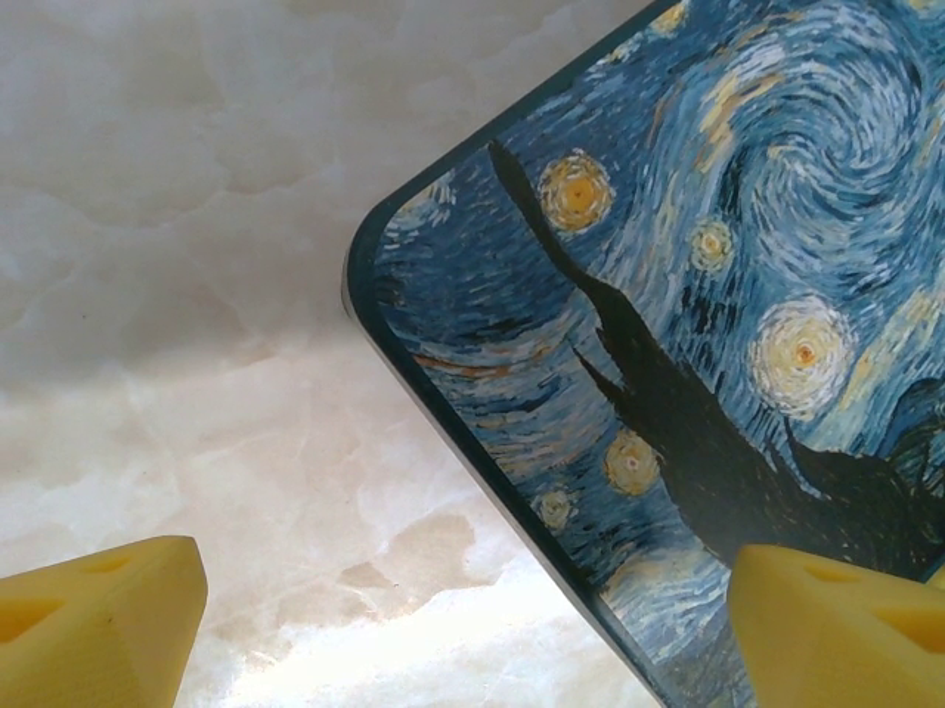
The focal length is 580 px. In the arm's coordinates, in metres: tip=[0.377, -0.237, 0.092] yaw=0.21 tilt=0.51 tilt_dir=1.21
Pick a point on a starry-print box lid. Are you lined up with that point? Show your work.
Starry-print box lid: pixel (694, 295)
Where the gripper would land: (389, 469)
Gap right in the image ≈ 0.040 m
Gap up in the image ≈ 0.046 m
Image right, in the arm's axes = (cos(yaw), sin(yaw)) = (cos(0.21), sin(0.21)) = (0.978, 0.208)
Image up, in the arm's axes = (-sin(yaw), cos(yaw)) = (-0.208, 0.978)
Move = gap right × image right + gap up × image up = 0.040 × (0.978, 0.208) + 0.046 × (-0.208, 0.978) = (0.030, 0.053) m
New position = tip + move = (0.377, -0.237) + (0.030, 0.053) = (0.407, -0.184) m
Distance to move = √(0.030² + 0.053²) = 0.061 m
Lined up (within 0.02 m)? 0.061 ≥ 0.02, so no
